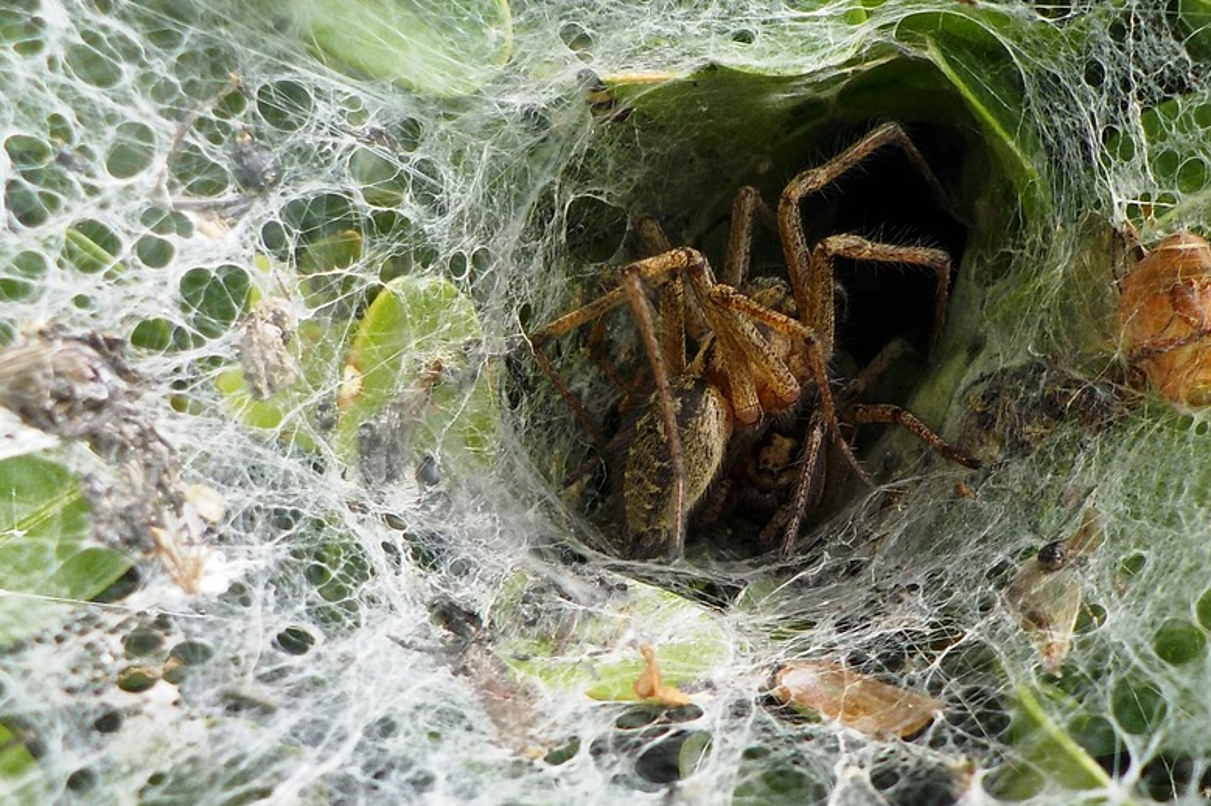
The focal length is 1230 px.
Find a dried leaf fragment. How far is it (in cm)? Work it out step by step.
Position in the image: (855, 699)
Edges: (771, 677), (933, 721)
Size in pixels = √((933 - 771)² + (721 - 677)²) = 168 px
Real size ≈ 1.0 cm
Depth = focal length · real size / size in pixels = 1230 · 1.0 / 168 = 7.3 cm
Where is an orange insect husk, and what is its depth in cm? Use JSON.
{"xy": [1190, 325], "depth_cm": 7.7}
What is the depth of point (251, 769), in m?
0.068
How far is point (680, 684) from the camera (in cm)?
7.6
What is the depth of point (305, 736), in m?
0.071
